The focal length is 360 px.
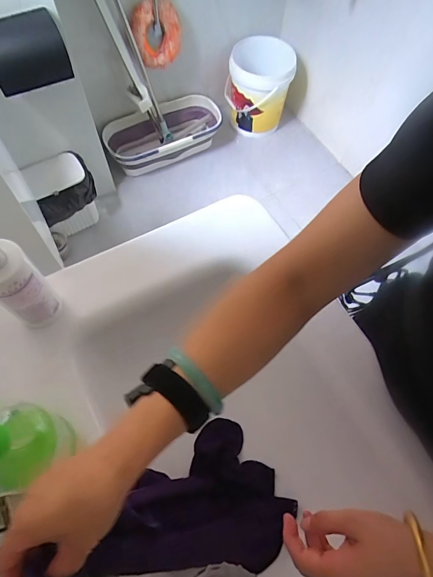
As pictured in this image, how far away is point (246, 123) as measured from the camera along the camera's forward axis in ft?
5.83

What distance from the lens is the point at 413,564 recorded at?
306 millimetres

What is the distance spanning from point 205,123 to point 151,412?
5.467 feet

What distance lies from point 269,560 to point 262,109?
68.84 inches

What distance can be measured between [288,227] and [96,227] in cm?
89.8

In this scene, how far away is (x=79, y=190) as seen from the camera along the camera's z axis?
1.38 metres

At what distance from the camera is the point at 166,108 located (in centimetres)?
171.0

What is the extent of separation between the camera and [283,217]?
1722 millimetres

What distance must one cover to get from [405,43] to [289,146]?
22.49 inches

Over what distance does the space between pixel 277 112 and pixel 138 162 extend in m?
0.74

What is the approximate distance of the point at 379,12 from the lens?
52.27 inches

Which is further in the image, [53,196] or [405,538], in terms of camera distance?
[53,196]

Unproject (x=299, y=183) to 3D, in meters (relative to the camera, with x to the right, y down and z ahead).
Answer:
(0.402, -0.506, 1.710)

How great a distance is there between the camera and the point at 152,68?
147.9 centimetres

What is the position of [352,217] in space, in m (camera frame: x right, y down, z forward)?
(0.107, -0.056, 0.280)

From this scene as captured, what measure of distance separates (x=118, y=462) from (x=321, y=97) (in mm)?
1758

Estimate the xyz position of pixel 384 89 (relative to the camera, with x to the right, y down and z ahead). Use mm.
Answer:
(715, -850, 1513)

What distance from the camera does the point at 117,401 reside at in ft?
1.60

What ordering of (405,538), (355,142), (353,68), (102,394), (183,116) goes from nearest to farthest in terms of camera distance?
(405,538), (102,394), (353,68), (355,142), (183,116)

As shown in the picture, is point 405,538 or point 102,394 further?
point 102,394

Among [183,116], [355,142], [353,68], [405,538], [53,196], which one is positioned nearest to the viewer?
[405,538]

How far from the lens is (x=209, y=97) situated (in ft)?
5.93
